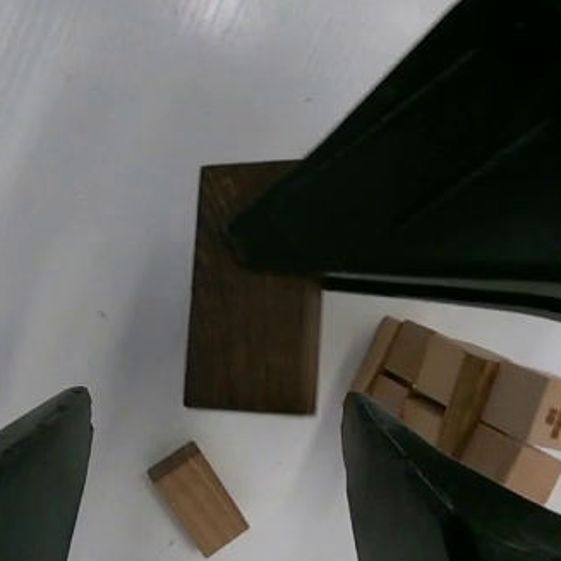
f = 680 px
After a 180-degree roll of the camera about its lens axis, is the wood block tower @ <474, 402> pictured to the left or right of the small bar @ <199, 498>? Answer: left
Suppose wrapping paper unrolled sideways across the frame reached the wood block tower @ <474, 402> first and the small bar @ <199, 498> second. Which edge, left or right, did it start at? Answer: right
